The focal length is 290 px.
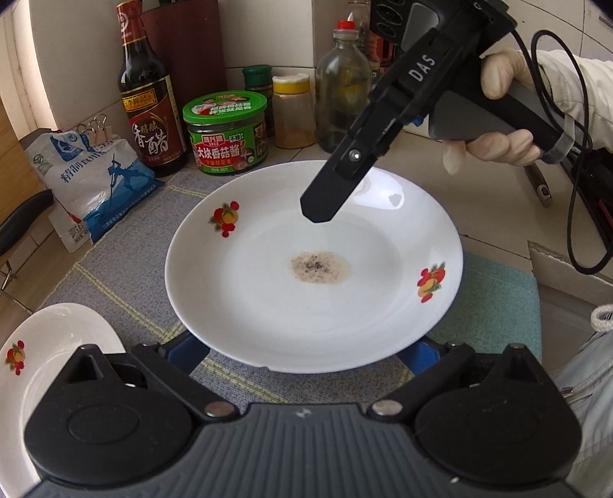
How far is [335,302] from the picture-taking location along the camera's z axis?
15.9 cm

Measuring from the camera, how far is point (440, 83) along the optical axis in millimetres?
96

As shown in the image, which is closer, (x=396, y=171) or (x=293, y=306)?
(x=293, y=306)

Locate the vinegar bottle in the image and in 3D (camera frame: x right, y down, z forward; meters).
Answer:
(149, 104), at (-0.179, -0.177, 0.262)

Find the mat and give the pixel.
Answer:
[127, 276]

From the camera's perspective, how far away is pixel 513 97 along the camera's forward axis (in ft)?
0.425

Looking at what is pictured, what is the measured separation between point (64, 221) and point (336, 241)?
0.307 m

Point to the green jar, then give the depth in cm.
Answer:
(226, 132), 28.4 cm

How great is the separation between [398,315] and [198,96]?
1.210ft

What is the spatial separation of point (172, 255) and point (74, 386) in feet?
0.354

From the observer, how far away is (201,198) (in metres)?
0.293

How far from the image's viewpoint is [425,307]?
0.132 meters

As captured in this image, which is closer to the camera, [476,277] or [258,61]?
[476,277]

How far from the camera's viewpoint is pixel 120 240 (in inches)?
9.99

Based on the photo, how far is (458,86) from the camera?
13.7 centimetres

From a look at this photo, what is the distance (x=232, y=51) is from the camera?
34.4 centimetres

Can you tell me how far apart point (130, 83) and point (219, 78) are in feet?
0.487

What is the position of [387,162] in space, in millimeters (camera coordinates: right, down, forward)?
(107, -119, 339)

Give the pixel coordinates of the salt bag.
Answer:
(88, 180)

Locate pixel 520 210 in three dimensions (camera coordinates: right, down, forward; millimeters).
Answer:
(272, -58, 280)

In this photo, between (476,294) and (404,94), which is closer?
(404,94)
